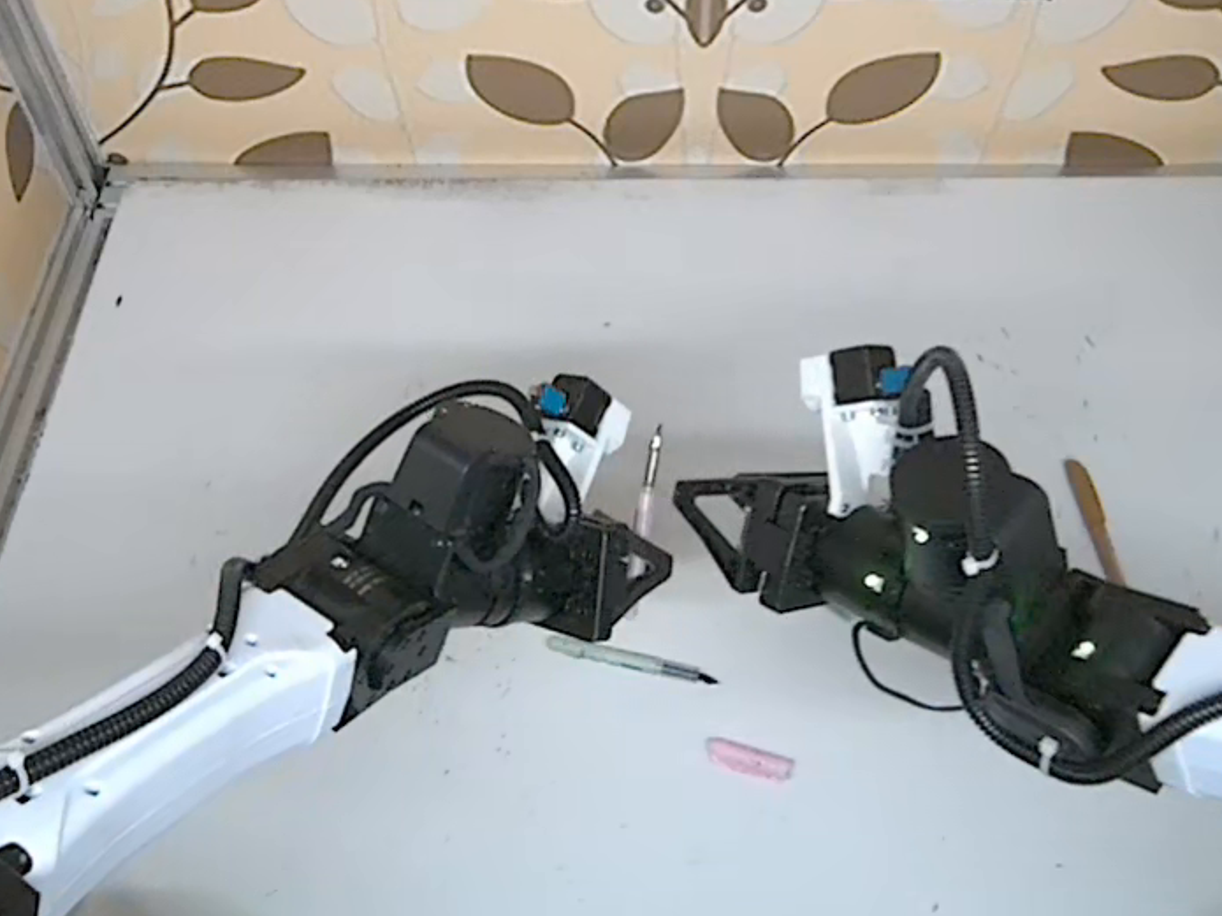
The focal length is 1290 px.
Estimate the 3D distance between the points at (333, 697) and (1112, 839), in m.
0.550
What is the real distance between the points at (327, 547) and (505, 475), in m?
0.096
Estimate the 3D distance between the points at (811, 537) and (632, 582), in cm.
14.9
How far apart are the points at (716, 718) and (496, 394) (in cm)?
30.5
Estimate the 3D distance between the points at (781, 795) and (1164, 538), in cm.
35.6
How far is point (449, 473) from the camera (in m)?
0.641
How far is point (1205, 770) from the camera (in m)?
0.541
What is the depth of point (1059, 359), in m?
1.088
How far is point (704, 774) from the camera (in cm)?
87.8
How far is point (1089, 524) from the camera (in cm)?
98.3
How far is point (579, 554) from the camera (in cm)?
73.3
